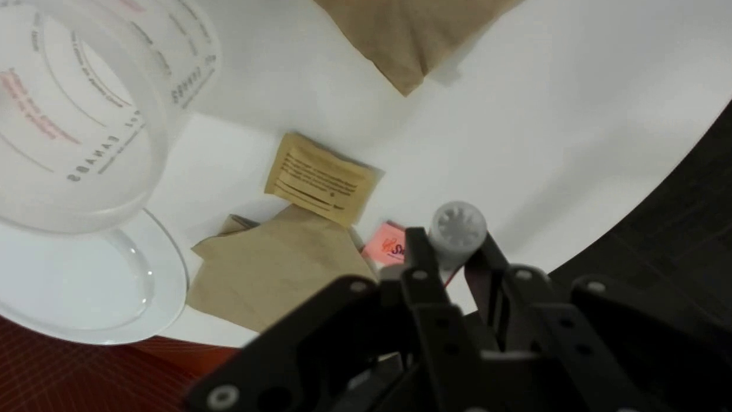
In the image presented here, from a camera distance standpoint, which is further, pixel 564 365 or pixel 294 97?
pixel 294 97

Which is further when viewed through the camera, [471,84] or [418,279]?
[471,84]

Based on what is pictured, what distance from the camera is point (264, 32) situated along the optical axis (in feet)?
0.757

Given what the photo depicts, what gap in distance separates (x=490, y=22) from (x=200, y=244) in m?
0.228

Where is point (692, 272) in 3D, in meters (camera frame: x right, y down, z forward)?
(1.039, 0.213, 1.369)

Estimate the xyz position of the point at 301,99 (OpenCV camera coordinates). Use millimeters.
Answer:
(-37, -62, 250)

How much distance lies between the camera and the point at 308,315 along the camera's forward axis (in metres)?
0.107

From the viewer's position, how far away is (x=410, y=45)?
0.218 meters

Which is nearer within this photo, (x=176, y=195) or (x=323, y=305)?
(x=323, y=305)

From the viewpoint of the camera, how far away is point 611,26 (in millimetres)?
226

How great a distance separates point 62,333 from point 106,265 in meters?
0.100

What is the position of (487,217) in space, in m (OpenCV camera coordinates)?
(0.083, 0.008, 0.297)

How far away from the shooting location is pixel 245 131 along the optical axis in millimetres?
262

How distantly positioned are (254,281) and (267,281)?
0.010 m

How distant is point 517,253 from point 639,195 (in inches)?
3.43

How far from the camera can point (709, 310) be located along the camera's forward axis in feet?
4.721

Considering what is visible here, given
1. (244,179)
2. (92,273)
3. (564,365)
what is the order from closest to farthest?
(564,365)
(244,179)
(92,273)

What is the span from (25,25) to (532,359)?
0.274m

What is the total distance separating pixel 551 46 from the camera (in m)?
0.232

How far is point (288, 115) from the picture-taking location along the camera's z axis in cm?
25.7

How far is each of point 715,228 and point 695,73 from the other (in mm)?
1351

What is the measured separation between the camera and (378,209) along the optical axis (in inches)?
11.55

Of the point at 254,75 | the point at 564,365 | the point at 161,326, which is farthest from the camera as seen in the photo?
the point at 161,326
